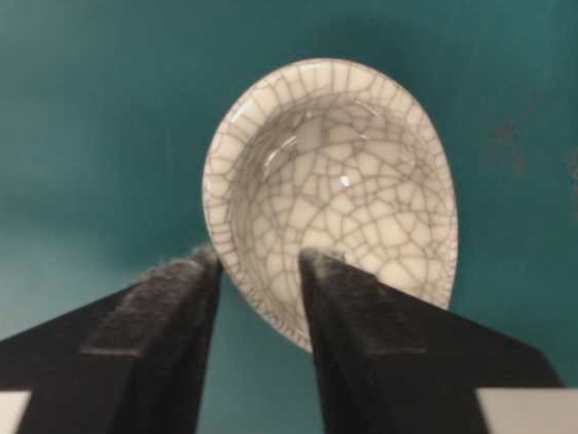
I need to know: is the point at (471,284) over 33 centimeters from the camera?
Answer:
no
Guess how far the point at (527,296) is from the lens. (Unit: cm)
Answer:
around 22.6 centimeters
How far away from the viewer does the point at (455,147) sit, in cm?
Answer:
around 20.6 centimeters
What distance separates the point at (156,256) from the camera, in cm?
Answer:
around 18.6 centimeters
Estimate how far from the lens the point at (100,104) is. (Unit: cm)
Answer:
around 17.2 centimeters
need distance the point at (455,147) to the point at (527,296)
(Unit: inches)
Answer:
around 2.3 inches
